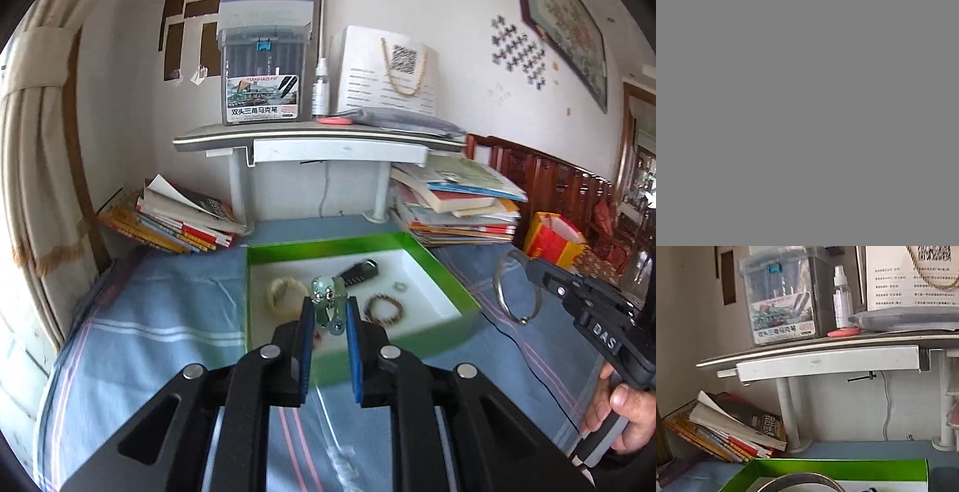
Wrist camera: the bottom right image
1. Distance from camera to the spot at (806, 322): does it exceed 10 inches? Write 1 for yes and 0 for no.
1
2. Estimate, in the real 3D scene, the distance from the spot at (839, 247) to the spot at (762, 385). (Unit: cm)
38.3
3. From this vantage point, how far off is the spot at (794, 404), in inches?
27.4
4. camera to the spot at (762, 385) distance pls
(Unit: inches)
28.5
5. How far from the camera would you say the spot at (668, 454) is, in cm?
62.8
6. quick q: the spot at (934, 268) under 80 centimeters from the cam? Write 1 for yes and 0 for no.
1
